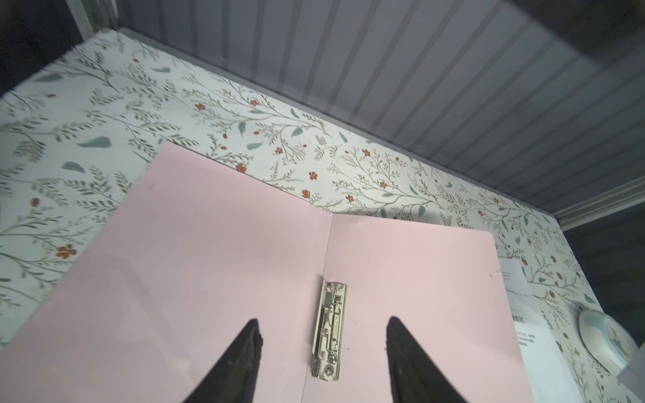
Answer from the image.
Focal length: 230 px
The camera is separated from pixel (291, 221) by 33.2 cm.
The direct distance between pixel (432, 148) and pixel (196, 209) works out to 52.4 cm.
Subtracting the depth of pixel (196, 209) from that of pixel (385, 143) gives 25.2 cm.
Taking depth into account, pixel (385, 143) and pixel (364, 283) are 34.2 cm apart.
